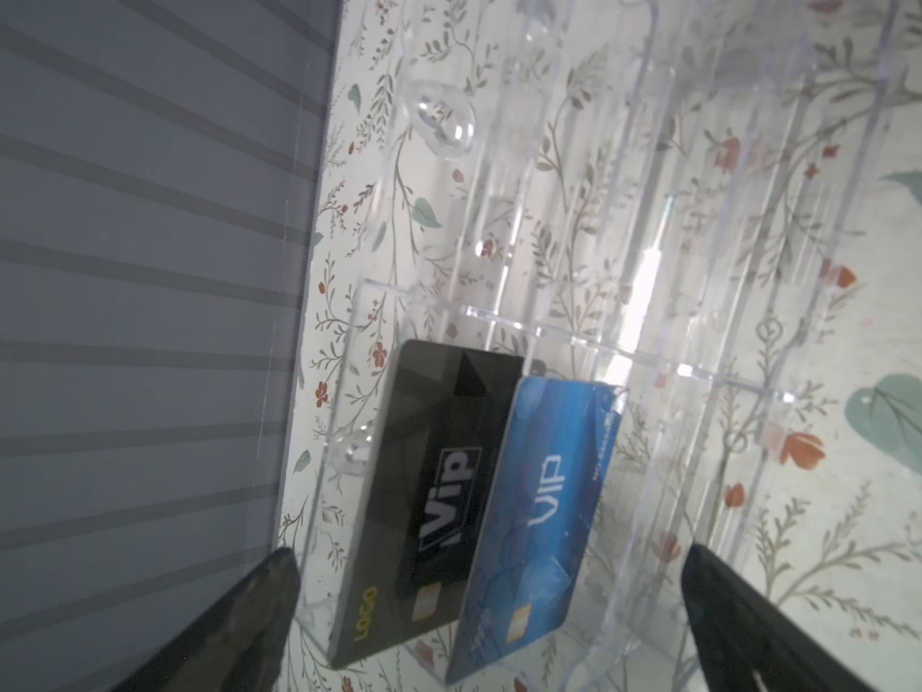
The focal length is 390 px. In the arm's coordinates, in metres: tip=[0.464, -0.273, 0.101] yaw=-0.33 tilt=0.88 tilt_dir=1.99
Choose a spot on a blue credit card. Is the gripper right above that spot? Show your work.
Blue credit card: pixel (565, 416)
Where the gripper would land: (547, 535)
Gap right in the picture: about 0.010 m
Gap up in the picture: about 0.033 m
Picture right, in the arm's axes = (cos(yaw), sin(yaw)) = (cos(-0.33), sin(-0.33)) = (0.946, -0.324)
Picture up, in the arm's axes = (-sin(yaw), cos(yaw)) = (0.324, 0.946)
Move = gap right * picture right + gap up * picture up = 0.010 * (0.946, -0.324) + 0.033 * (0.324, 0.946) = (0.020, 0.028) m
Goal = tip + move = (0.464, -0.273) + (0.020, 0.028) = (0.484, -0.245) m
Length of the move = sqrt(0.020^2 + 0.028^2) = 0.034 m
Lined up (within 0.02 m)? 0.034 >= 0.02, so no
